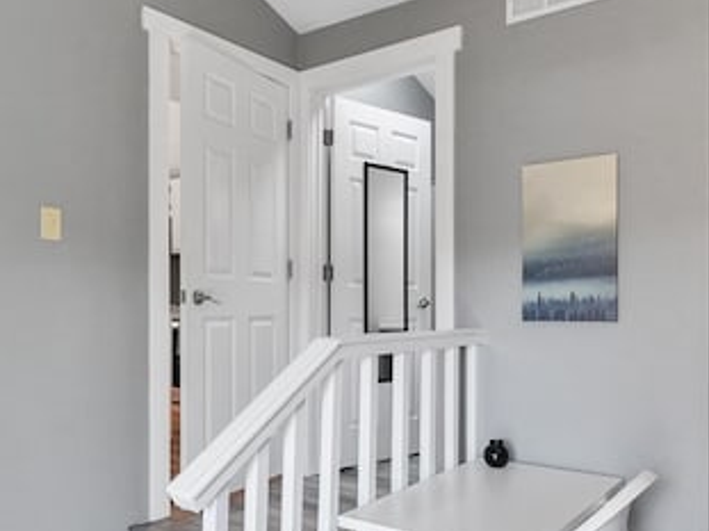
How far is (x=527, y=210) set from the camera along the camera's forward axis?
2580mm

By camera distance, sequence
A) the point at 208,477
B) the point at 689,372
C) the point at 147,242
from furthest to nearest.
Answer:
the point at 147,242, the point at 689,372, the point at 208,477

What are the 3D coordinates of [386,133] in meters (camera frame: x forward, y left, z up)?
(3.75, -0.18, 0.74)

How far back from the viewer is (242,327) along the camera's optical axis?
3005 mm

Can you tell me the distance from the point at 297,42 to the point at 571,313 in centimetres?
196

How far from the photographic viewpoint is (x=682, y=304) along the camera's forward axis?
2.24 meters

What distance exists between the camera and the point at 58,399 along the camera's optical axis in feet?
7.62

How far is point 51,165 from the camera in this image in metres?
2.35

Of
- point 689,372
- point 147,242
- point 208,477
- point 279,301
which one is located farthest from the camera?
point 279,301

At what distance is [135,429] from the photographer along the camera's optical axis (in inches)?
100

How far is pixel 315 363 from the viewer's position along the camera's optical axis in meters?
1.76

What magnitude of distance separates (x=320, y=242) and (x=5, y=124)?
153 cm

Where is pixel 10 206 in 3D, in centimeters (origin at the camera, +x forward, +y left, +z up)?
(224, 116, 19)

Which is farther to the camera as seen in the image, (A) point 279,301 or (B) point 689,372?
(A) point 279,301

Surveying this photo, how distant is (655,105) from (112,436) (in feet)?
7.61

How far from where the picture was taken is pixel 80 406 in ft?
7.83

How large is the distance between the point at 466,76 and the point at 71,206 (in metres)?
1.65

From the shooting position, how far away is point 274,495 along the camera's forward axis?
2.84m

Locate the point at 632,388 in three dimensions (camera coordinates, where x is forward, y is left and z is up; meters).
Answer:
(2.31, -0.99, -0.44)

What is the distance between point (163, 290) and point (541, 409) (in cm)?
157

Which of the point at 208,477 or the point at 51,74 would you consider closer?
the point at 208,477

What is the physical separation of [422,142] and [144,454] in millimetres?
2409
